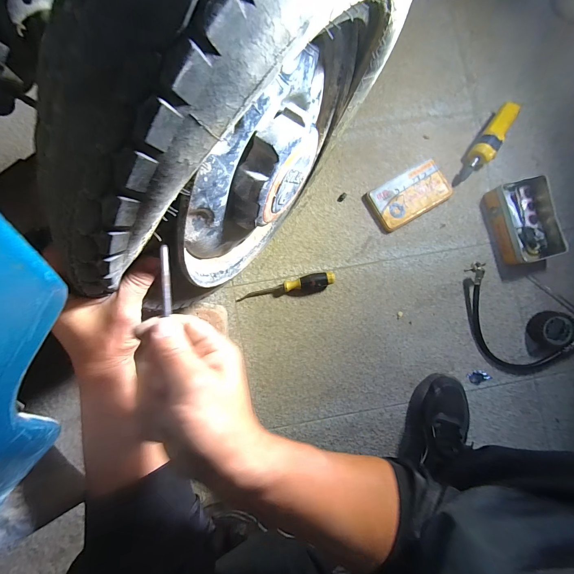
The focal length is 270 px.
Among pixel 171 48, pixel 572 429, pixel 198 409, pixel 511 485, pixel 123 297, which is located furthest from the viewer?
pixel 572 429

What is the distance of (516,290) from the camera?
0.576 metres

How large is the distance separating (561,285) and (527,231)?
136 millimetres

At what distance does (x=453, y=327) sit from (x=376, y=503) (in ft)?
1.470

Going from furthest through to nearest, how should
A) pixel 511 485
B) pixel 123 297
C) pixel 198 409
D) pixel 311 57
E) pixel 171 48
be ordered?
1. pixel 511 485
2. pixel 311 57
3. pixel 123 297
4. pixel 198 409
5. pixel 171 48

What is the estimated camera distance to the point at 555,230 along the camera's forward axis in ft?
1.803

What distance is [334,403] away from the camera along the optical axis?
1.826 feet

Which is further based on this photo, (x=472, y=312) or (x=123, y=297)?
(x=472, y=312)

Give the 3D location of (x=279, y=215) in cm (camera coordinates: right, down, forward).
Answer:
(-1.3, -12.5, 47.6)

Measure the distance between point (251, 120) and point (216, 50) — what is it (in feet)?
0.385

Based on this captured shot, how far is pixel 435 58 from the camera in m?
0.586

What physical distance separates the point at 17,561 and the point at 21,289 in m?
0.814

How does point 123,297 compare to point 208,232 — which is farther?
point 208,232

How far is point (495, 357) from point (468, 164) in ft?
1.359

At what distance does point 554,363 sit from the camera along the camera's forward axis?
0.565 meters

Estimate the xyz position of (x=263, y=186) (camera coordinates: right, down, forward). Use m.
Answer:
(-0.024, -0.102, 0.273)

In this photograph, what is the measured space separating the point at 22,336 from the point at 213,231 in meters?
0.210

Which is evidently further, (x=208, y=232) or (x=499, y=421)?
(x=499, y=421)

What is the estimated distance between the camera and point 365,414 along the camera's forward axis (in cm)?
55.6

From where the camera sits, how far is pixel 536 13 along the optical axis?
2.062 feet

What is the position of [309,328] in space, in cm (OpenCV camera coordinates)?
(4.6, 8.6, 56.3)

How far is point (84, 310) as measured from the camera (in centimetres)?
21.9

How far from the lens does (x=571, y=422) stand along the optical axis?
1.839ft
